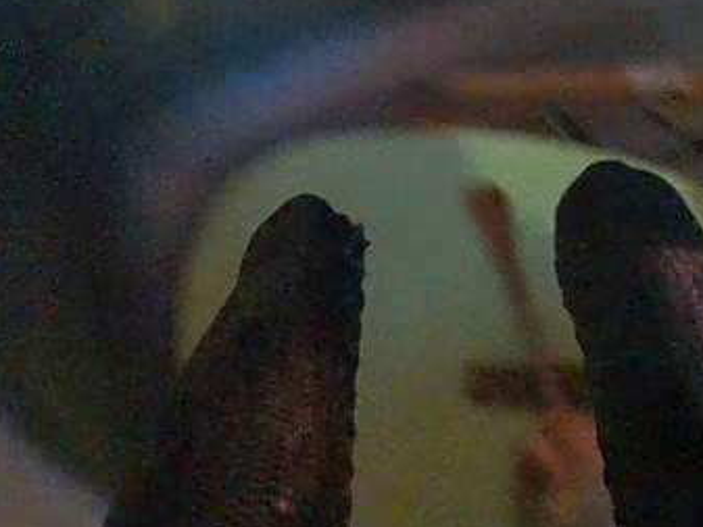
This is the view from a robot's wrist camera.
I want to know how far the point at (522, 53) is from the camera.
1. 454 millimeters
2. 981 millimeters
1. 454 millimeters
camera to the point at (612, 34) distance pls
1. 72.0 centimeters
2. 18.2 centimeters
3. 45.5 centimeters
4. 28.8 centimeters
3. 45.5 centimeters
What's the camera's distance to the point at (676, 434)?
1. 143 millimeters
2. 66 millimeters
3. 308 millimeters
2. 66 millimeters
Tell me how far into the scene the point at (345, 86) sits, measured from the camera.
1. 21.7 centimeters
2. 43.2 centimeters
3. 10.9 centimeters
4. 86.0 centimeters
2. 43.2 centimeters
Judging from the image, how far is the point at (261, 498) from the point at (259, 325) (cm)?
1.7 centimeters.
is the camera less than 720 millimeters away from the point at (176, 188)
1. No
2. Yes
2. Yes
